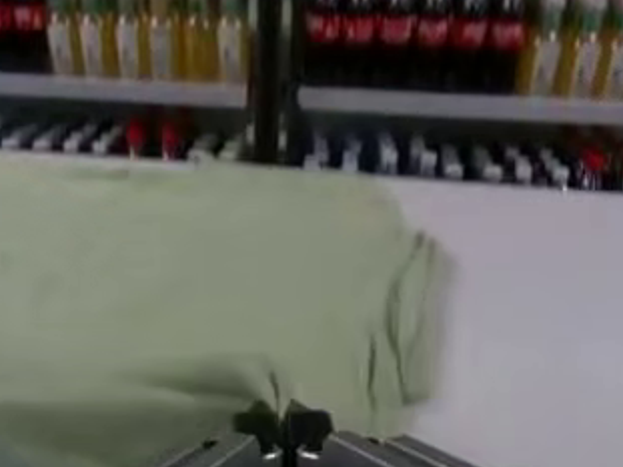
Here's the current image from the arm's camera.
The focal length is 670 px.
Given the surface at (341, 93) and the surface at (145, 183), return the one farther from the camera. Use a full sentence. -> Between the surface at (341, 93) and the surface at (145, 183), the greater distance from the camera belongs to the surface at (341, 93).
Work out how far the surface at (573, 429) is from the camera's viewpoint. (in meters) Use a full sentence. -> The distance between the lens and the surface at (573, 429) is 0.36 m.
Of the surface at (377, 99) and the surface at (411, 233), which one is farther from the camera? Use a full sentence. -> Comparing the surface at (377, 99) and the surface at (411, 233), the more distant object is the surface at (377, 99).
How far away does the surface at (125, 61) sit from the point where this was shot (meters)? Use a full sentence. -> The surface at (125, 61) lies at roughly 1.37 m from the camera.
